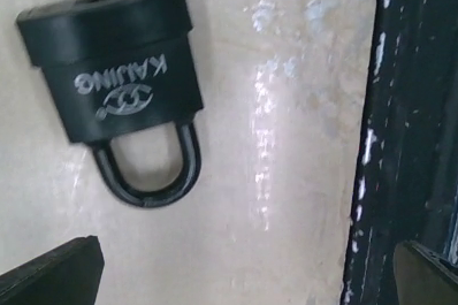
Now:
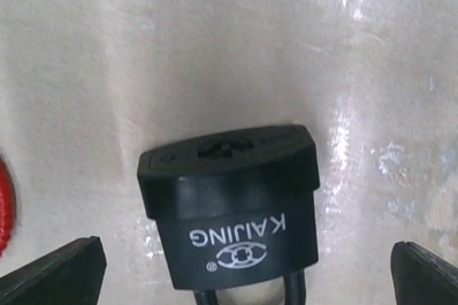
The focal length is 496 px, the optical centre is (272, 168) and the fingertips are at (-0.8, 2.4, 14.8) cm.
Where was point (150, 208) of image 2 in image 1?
[33, 57]
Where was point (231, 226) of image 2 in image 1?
[115, 69]
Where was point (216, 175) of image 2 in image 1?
[93, 12]
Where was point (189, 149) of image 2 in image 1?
[66, 2]
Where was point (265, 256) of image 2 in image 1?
[151, 98]
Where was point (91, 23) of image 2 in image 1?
out of view
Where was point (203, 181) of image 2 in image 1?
[80, 18]
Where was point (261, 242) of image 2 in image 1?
[145, 83]
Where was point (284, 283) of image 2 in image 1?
[179, 140]
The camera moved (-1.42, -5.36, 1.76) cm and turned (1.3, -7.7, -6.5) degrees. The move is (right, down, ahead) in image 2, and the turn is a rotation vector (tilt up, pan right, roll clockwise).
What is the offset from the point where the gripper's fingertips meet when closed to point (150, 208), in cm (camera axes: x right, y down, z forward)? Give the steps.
Same point in image 1: (33, 57)
Lens distortion: small
With the camera's turn undone = (33, 57) rotated by (-1.3, 7.7, 6.5) degrees = (124, 53)
Disparity in y = 53 - 208 = -155 px
Pixels from centre = 53 - 168 = -115 px
Depth = (focal length * move down - pixels from centre * move ahead) / disparity = (496 * (-5.36) - (-115) * 1.76) / (-155) = (-2658.56 - (-202.4)) / (-155) = -2456.16 / (-155) = 15.8 cm
Right of the camera = (x - centre x) * depth / focal length = (150 - 272) * 15.8 / 496 = -3.9 cm
Down from the camera = (y - centre y) * depth / focal length = (208 - 168) * 15.8 / 496 = 1.3 cm
Offset = (right, down, depth) - fingertips = (-3.9, 1.3, 15.8) - (-0.8, 2.4, 14.8) = (-3.1, -1.1, 1.0) cm
If I closed now, would that point be between the fingertips? no
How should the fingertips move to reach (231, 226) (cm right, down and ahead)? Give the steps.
Same point in image 1: (115, 69)
Lens distortion: small
With the camera's turn undone = (115, 69) rotated by (-1.3, 7.7, 6.5) degrees = (197, 71)
Disparity in y = 71 - 226 = -155 px
Pixels from centre = 71 - 168 = -97 px
Depth = (focal length * move down - pixels from centre * move ahead) / disparity = (496 * (-5.36) - (-97) * 1.76) / (-155) = (-2658.56 - (-170.72)) / (-155) = -2487.84 / (-155) = 16.1 cm
Right of the camera = (x - centre x) * depth / focal length = (231 - 272) * 16.1 / 496 = -1.3 cm
Down from the camera = (y - centre y) * depth / focal length = (226 - 168) * 16.1 / 496 = 1.9 cm
Offset = (right, down, depth) - fingertips = (-1.3, 1.9, 16.1) - (-0.8, 2.4, 14.8) = (-0.5, -0.5, 1.3) cm
If I closed now, would that point be between the fingertips? maybe
